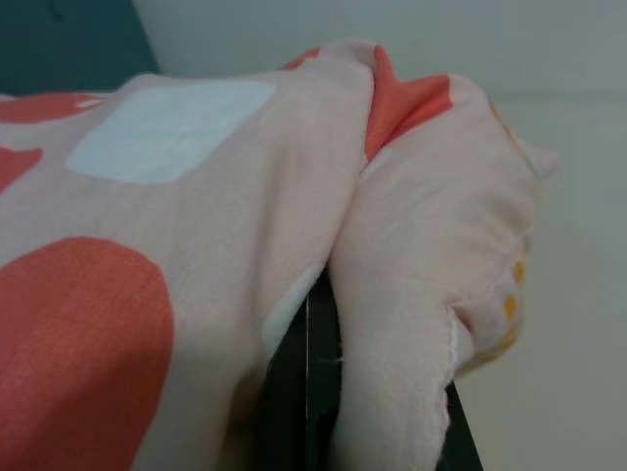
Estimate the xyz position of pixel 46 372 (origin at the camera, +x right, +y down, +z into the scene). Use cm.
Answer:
(-3.9, 2.0, 5.8)

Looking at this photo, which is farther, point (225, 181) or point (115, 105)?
point (115, 105)

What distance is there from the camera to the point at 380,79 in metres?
0.138

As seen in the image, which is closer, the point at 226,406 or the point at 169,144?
the point at 226,406

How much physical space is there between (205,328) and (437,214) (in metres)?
0.057

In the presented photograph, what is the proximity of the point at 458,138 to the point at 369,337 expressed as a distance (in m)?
0.083

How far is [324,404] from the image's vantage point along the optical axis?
0.063 m

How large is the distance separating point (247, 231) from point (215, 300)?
0.048 ft

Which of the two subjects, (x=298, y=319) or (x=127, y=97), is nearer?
(x=298, y=319)

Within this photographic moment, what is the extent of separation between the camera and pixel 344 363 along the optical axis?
66mm

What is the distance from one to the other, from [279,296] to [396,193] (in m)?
0.041

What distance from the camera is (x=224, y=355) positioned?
6.3cm

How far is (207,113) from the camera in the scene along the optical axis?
0.103 meters

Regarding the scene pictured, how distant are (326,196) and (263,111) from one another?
0.097ft

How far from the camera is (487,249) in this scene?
9.3 centimetres

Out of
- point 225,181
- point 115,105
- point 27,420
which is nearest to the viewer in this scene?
point 27,420

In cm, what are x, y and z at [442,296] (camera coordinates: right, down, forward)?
(2.3, 1.1, 7.1)

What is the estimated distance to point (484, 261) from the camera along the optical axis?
0.290ft

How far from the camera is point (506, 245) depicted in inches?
4.00

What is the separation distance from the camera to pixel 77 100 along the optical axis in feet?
0.467

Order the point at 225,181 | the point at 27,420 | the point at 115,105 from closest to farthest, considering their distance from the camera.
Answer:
1. the point at 27,420
2. the point at 225,181
3. the point at 115,105

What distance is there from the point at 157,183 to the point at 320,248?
3.5 centimetres

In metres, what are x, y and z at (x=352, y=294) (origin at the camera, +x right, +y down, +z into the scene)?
(0.007, 0.011, 0.076)
